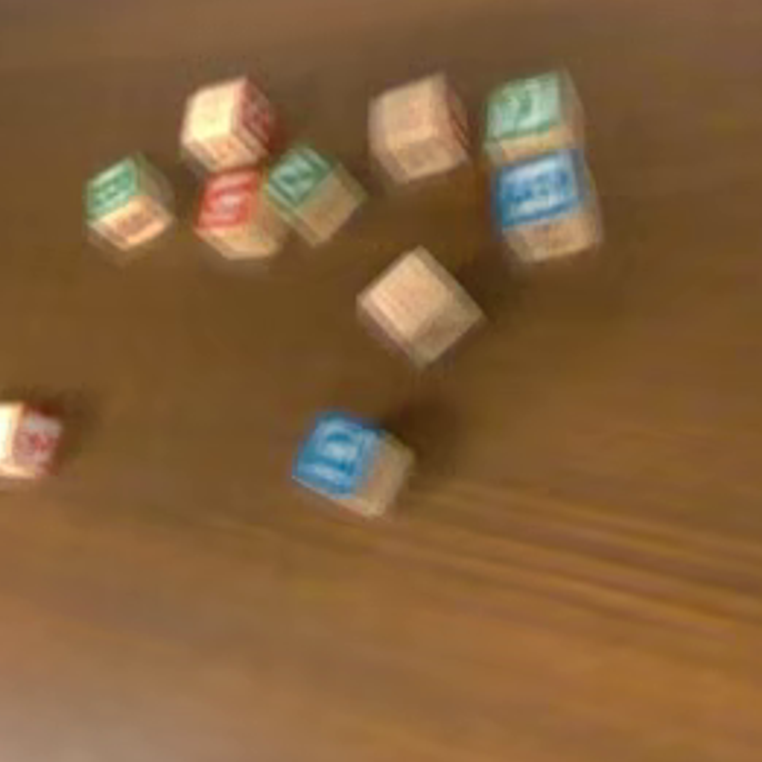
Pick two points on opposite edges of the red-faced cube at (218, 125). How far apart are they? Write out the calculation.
Real size ≈ 4.7 cm
Edges: (185, 125), (275, 125)
Size in the image = 275 - 185 = 90 px
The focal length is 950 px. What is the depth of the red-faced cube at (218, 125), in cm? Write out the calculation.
Depth = focal length * real size / size in the image = 950 * 4.7 / 90 = 49.6 cm
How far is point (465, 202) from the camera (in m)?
0.43
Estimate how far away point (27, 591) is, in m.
0.47
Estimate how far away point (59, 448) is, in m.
0.49
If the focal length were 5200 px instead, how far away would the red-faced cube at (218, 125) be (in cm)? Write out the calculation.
Depth = focal length * real size / size in the image = 5200 * 4.7 / 90 = 271.6 cm
